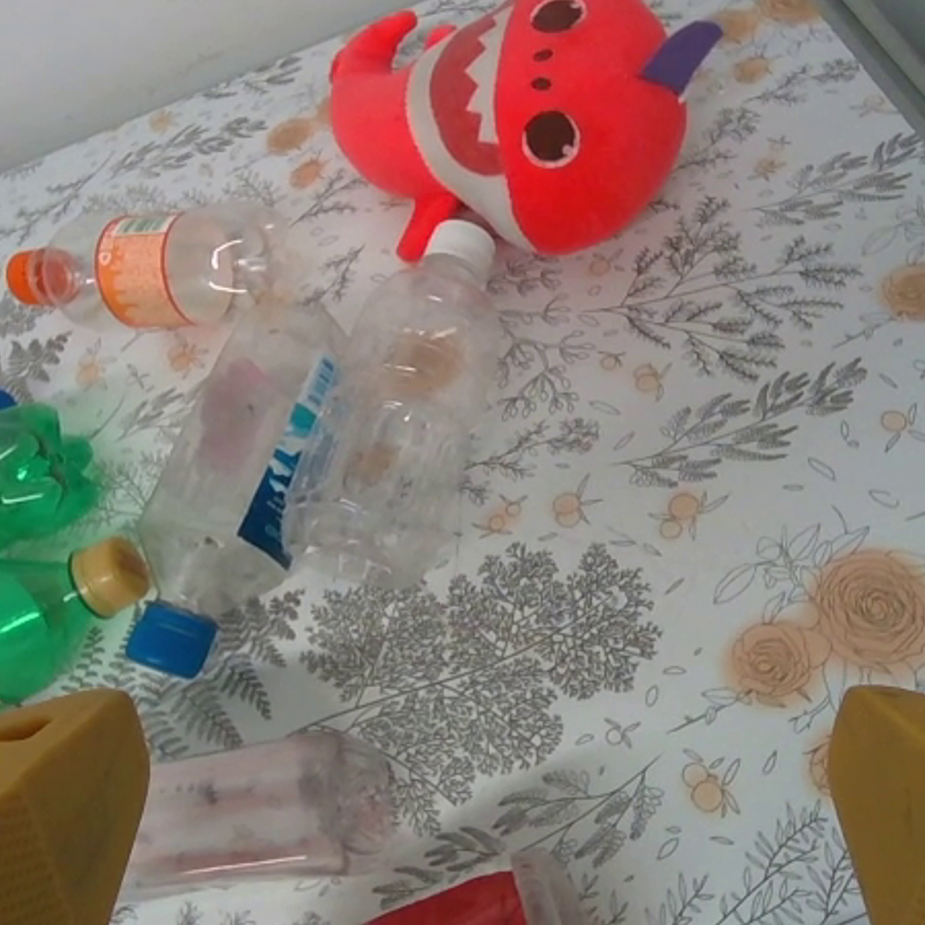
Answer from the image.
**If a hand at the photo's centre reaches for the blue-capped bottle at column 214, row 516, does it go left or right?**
Left

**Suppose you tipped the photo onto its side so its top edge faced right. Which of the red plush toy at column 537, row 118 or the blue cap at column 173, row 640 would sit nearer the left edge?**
The blue cap

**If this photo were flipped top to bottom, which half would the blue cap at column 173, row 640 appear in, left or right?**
Left

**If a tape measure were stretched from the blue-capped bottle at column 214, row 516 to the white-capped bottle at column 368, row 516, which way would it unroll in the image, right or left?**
Right

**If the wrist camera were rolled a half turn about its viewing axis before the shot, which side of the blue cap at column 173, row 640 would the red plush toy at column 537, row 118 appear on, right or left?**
Left

